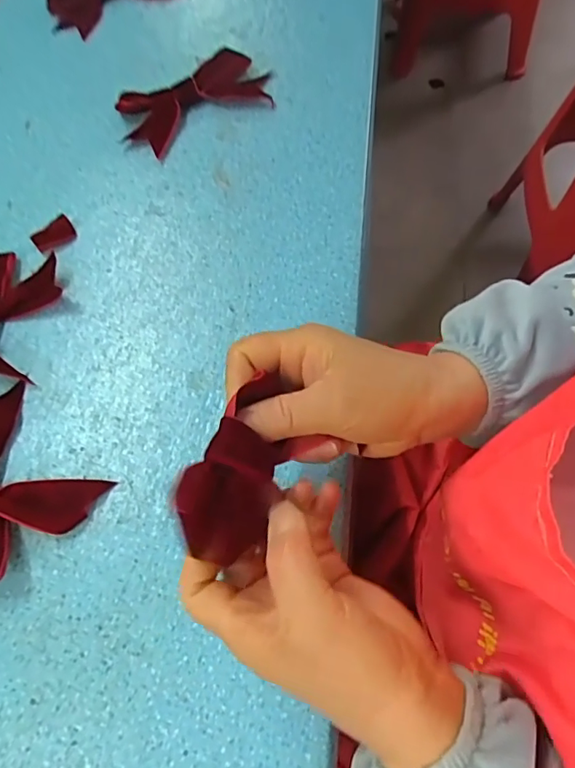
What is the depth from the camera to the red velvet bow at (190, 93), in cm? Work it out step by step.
Opposite edges: (123, 139), (270, 75)
Real span across the line of sight ≈ 14.7 cm
Span in pixels = √((270 - 123)² + (139 - 75)²) = 160 px
Focal length ≈ 520 px
Distance = focal length · real span / span in pixels = 520 · 14.7 / 160 = 47.8 cm
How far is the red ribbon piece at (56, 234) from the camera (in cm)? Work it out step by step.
Opposite edges: (37, 249), (72, 224)
Real span across the line of sight ≈ 3.6 cm
Span in pixels = √((72 - 37)² + (249 - 224)²) = 43 px
Distance = focal length · real span / span in pixels = 520 · 3.6 / 43 = 43.5 cm
